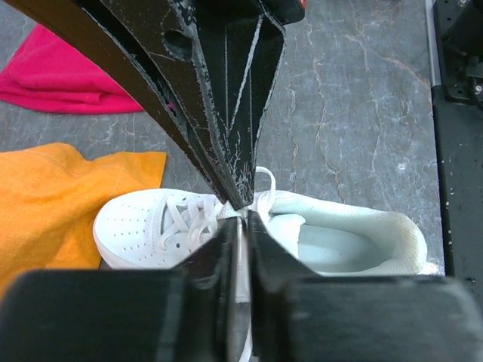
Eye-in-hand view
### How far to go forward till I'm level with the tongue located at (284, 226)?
Only counting the approach direction, the tongue located at (284, 226) is forward of the fingertip plane by 0.028 metres.

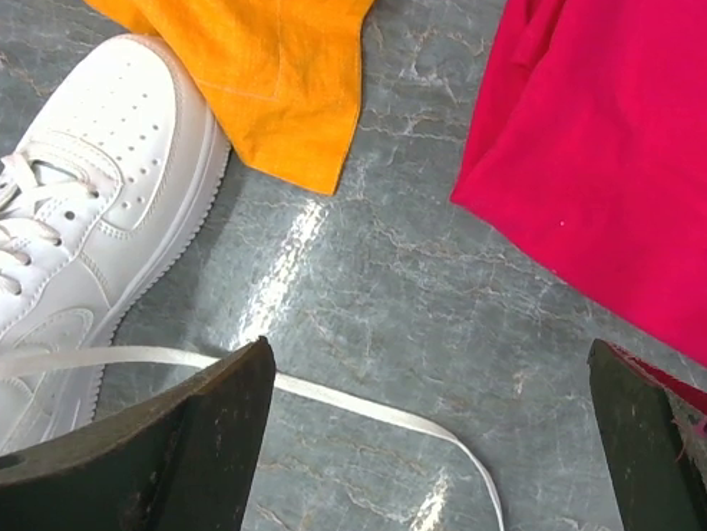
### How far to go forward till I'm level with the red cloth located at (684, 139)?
Only counting the approach direction, the red cloth located at (684, 139) is forward of the fingertip plane by 0.153 metres.

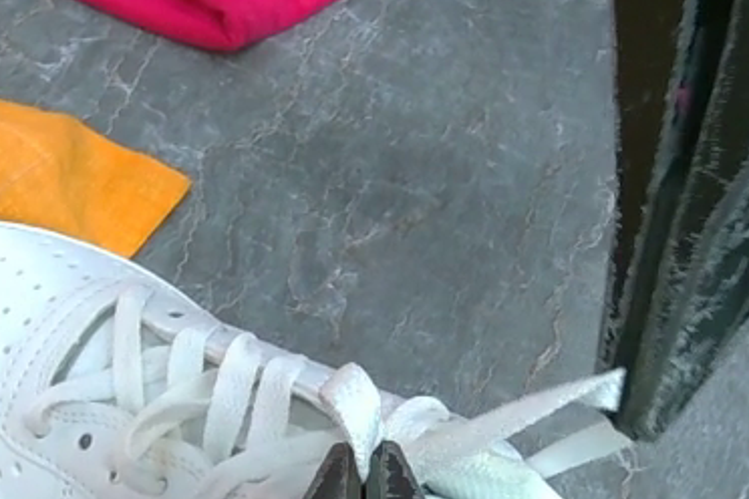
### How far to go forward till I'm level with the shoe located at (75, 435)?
Only counting the approach direction, the shoe located at (75, 435) is forward of the fingertip plane by 0.027 metres.

